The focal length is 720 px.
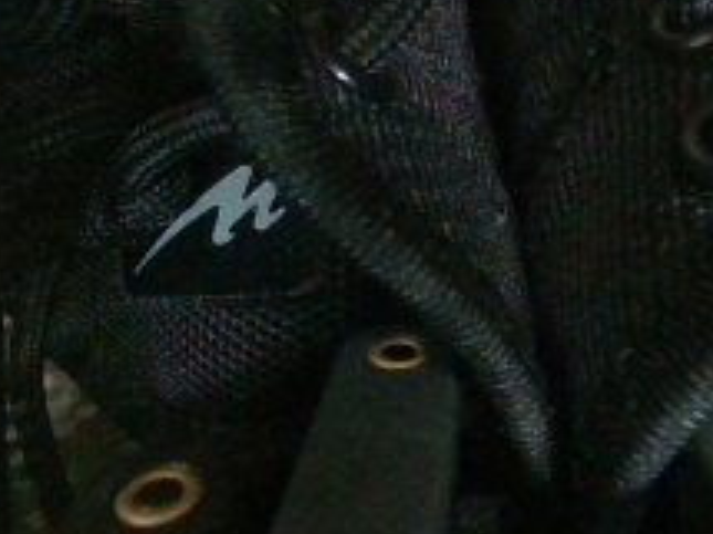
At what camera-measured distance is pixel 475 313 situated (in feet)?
0.257

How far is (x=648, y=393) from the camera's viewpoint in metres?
0.068

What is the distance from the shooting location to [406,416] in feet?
0.229

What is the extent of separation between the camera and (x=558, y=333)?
3.18 inches

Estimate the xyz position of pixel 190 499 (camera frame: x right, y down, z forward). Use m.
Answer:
(-0.014, 0.020, 0.064)

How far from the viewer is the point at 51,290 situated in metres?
0.103

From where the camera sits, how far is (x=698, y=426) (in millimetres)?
64

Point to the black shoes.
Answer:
(565, 101)

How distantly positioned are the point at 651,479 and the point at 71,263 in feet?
0.254

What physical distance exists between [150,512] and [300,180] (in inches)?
1.35

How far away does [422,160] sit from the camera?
84mm

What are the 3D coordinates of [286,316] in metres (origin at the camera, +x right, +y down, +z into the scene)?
(-0.008, 0.006, 0.089)

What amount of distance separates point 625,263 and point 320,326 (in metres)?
0.036

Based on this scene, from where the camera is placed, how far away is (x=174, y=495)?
0.219 ft

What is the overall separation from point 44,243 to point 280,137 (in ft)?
0.143
